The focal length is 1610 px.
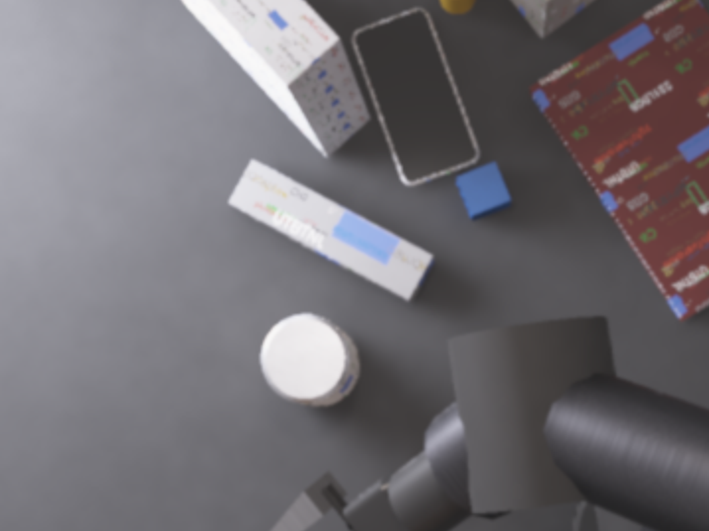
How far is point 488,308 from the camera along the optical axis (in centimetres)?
144.8

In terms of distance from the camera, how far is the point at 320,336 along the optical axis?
134.7 centimetres

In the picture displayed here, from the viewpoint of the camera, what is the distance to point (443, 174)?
1461mm

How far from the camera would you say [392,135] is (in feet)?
4.805

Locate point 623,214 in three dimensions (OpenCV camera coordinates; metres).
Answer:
(0.238, -0.046, 1.429)

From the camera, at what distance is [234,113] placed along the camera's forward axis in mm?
1488

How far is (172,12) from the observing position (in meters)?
1.504

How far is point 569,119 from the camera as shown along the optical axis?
56.79 inches

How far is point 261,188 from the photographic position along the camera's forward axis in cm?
143.9

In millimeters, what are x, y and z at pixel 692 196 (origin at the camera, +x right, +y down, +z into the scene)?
(299, -61, 1425)

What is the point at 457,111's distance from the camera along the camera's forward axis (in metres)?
1.462
